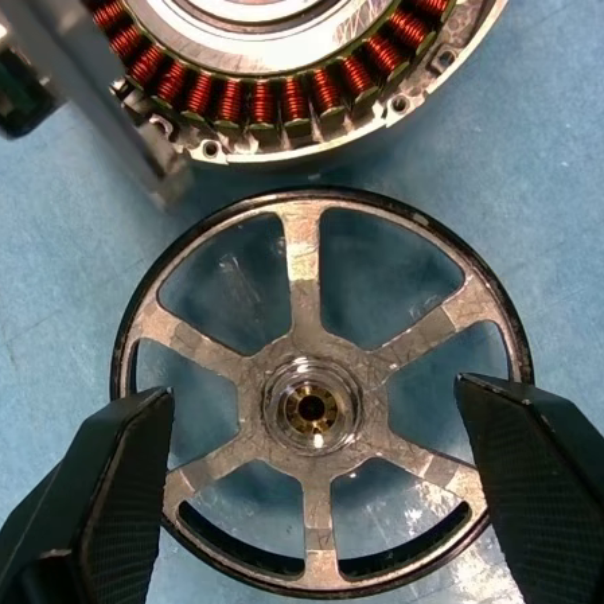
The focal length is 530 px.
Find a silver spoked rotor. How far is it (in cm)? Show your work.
Pixel: (311, 389)
Endpoints: (254, 583), (375, 196)
Size in pixels = sqrt((375 - 254)^2 + (583 - 196)^2) = 405 px
Physical size: about 8.7 cm
Depth = focal length * physical size / size in pixels = 530 * 8.7 / 405 = 11.4 cm
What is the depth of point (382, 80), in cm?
9.2
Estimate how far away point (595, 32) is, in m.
0.110
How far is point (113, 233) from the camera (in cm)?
12.9
